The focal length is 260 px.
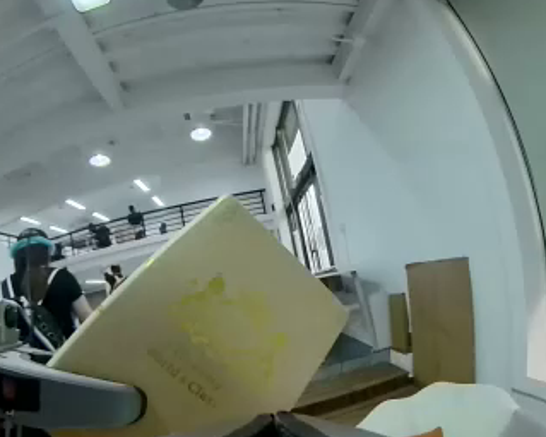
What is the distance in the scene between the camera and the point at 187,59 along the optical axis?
1991 millimetres

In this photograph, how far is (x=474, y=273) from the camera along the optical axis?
119.6 centimetres

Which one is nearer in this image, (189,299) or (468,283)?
(189,299)

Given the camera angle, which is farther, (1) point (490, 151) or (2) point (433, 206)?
(2) point (433, 206)

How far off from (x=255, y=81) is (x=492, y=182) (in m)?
1.916

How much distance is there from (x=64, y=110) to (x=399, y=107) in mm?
2680

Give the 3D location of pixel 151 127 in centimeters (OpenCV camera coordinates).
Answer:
(-289.0, -228.3, 607.7)

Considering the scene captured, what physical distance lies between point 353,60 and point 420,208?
1.379 m

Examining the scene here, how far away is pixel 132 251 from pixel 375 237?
583.9 cm

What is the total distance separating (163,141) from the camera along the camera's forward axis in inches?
247.91

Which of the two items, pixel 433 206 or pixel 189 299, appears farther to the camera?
pixel 433 206

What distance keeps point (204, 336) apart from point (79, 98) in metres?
2.627

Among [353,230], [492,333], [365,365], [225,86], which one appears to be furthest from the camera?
[353,230]

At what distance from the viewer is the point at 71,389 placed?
104 mm

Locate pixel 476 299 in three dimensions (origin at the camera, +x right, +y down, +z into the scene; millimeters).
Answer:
(1143, 389, 1172)

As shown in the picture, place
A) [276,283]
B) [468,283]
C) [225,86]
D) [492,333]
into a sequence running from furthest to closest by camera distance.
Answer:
[225,86] → [468,283] → [492,333] → [276,283]

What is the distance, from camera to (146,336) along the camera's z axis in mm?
150

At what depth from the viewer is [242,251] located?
0.201 m

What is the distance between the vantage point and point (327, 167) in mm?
3183

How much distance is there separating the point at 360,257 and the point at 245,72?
6.715 ft

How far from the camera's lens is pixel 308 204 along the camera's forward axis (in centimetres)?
490.7

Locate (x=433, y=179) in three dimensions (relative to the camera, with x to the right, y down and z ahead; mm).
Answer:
(1000, -287, 1514)

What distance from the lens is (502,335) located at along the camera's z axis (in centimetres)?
97.0
